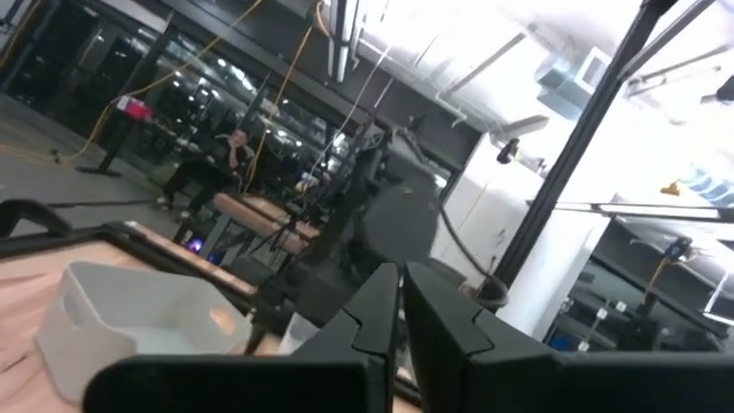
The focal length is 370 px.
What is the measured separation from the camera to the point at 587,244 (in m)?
4.387

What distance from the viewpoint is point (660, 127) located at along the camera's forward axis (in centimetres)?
316.6

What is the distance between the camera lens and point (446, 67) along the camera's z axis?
4.119 meters

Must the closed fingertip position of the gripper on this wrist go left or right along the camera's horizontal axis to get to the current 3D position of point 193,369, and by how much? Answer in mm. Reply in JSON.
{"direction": "left", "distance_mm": 27}

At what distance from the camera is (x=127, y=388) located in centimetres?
3.5

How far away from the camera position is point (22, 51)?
407.8 centimetres

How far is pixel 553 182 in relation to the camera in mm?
784

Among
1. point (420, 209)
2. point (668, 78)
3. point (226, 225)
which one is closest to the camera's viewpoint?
point (420, 209)

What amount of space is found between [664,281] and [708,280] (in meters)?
0.509

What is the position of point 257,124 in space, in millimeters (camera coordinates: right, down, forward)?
(-1348, -1035, 4475)

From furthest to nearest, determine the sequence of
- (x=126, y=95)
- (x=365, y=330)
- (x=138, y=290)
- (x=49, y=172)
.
(x=126, y=95), (x=49, y=172), (x=138, y=290), (x=365, y=330)

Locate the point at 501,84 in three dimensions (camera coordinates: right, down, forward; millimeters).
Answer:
(1389, -1323, 3886)

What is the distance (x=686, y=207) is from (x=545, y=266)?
68.64 inches

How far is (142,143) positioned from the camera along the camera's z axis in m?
4.244

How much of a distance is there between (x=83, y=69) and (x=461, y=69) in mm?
4254

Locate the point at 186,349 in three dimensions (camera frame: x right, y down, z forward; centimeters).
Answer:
(-25.4, 19.3, 51.2)

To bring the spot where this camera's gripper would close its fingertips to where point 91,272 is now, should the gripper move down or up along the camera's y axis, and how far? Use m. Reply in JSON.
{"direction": "down", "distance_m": 0.053}

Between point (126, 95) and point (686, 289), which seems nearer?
point (126, 95)

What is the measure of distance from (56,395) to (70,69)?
522.4 cm

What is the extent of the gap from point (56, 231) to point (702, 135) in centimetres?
405.6

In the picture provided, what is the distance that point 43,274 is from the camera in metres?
0.492

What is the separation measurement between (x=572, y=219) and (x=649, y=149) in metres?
1.234

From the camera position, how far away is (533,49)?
3.185 m

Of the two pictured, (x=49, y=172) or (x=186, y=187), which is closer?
(x=49, y=172)

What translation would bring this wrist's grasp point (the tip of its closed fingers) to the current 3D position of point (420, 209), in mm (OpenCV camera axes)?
(34, -20, 211)

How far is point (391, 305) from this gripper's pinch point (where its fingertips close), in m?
0.034
